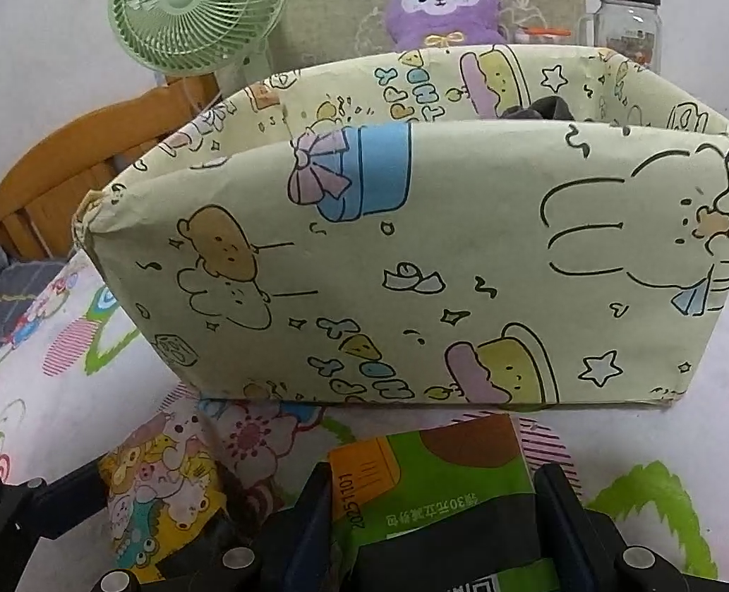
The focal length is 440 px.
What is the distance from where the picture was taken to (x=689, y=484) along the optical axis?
98 mm

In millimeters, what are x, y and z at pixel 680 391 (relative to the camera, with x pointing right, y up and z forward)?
(101, -28, 110)

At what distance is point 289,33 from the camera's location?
0.565 m

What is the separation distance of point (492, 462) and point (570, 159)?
72mm

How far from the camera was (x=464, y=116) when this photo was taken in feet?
0.688

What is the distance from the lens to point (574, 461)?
118 mm

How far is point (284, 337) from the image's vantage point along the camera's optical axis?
13.0cm

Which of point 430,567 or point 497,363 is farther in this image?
point 497,363

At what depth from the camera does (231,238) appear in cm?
10.6

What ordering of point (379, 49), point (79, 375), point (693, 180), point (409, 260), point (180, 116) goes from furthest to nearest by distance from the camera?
point (180, 116), point (379, 49), point (79, 375), point (409, 260), point (693, 180)

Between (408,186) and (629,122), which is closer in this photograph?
(408,186)

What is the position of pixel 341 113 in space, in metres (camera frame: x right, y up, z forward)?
(-0.015, 0.100, 0.224)

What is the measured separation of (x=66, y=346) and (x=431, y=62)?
29.3cm

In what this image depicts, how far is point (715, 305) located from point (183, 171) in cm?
14.2

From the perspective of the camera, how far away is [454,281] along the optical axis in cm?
10.3

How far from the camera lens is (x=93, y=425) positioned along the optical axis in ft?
0.623

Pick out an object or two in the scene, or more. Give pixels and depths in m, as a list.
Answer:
- green pack (463,558): 0.078 m
- box (413,248): 0.099 m

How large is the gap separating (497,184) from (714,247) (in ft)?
0.179
